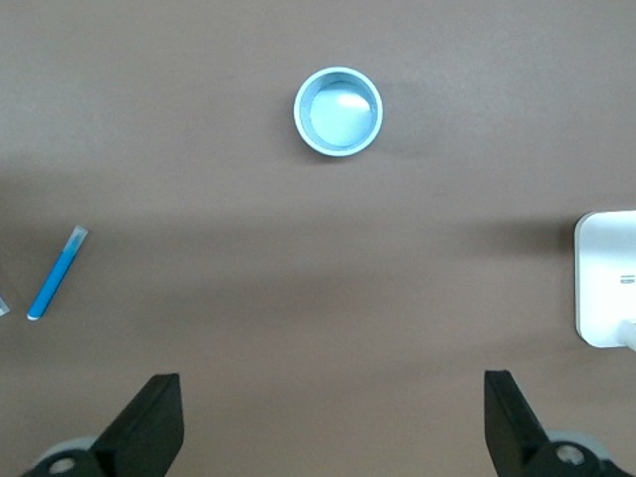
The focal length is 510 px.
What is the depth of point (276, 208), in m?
0.634
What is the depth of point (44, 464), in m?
0.103
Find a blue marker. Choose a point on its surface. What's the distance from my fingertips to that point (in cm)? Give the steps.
Where the fingertips would meet: at (333, 380), depth ≈ 16.4 cm
Blue marker: at (65, 259), depth ≈ 62.8 cm
Forward = object depth - fingertip depth = 62.8 - 16.4 = 46.4 cm
Right of the fingertips ≈ -36.2 cm
Down from the fingertips ≈ 2.0 cm
Distance = √(forward² + right² + down²) = √(46.4² + (-36.2)² + 2.0²) = 58.9 cm
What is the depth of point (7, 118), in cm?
62.6
